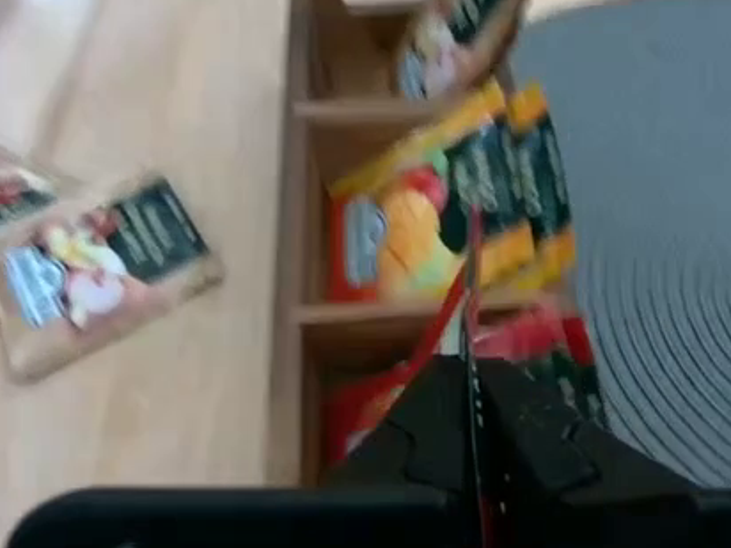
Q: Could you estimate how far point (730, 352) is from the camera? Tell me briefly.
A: Around 18.8 centimetres.
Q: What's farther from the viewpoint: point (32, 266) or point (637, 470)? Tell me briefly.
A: That's point (32, 266).
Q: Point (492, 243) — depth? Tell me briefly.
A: Looks like 15.9 centimetres.
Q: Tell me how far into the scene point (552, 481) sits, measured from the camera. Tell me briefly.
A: About 6.0 centimetres from the camera.
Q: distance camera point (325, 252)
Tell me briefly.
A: Roughly 18.6 centimetres.
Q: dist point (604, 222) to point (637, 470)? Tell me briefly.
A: Estimated: 17.7 centimetres.
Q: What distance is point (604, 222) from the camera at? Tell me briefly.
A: Looks like 22.0 centimetres.
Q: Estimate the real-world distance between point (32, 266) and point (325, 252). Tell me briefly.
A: Roughly 11.6 centimetres.
